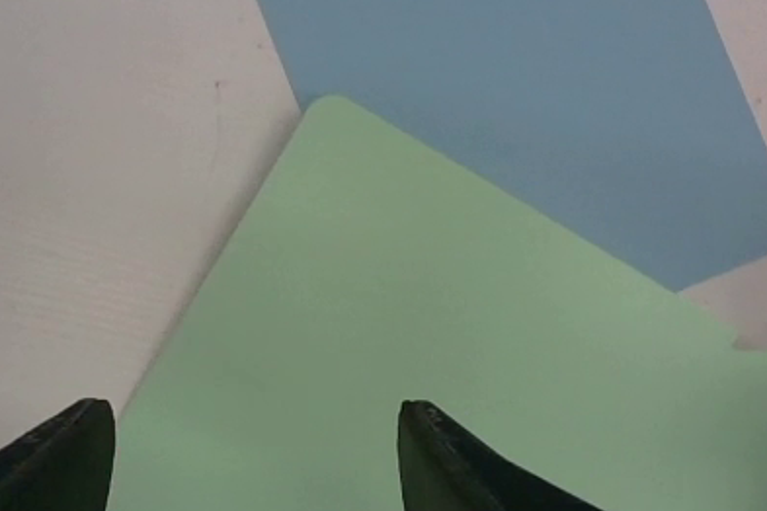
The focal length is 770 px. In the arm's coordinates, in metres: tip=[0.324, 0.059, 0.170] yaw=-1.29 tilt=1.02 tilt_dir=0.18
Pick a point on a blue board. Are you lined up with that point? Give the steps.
Blue board: at (504, 0)
Where the gripper would land if lowered vertically: (203, 423)
Error right in the picture ~ 0.141 m
Error up in the picture ~ 0.199 m
Picture right, in the arm's axes = (cos(yaw), sin(yaw)) = (cos(-1.29), sin(-1.29)) = (0.277, -0.961)
Picture up, in the arm's axes = (-sin(yaw), cos(yaw)) = (0.961, 0.277)
Move = error right * picture right + error up * picture up = 0.141 * (0.277, -0.961) + 0.199 * (0.961, 0.277) = (0.230, -0.080) m
Goal = tip + move = (0.324, 0.059) + (0.230, -0.080) = (0.554, -0.021) m
Distance to move = sqrt(0.230**2 + (-0.080)**2) = 0.244 m
Lined up (within 0.02 m)? 0.244 >= 0.02, so no
